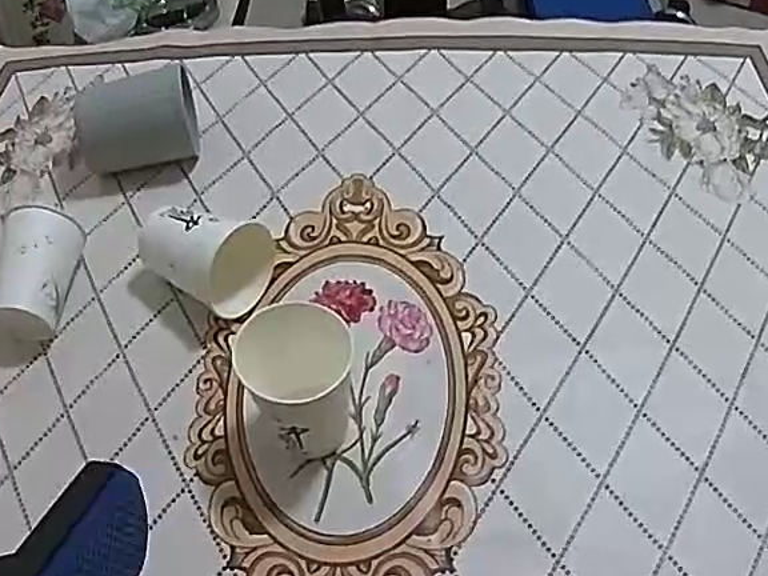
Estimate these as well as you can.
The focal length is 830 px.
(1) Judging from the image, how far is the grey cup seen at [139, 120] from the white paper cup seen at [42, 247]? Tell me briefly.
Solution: Somewhere around 14.6 cm.
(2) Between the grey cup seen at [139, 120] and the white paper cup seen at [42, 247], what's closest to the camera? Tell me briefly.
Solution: Going with the white paper cup.
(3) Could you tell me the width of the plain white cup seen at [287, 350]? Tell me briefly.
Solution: Something like 6.6 cm.
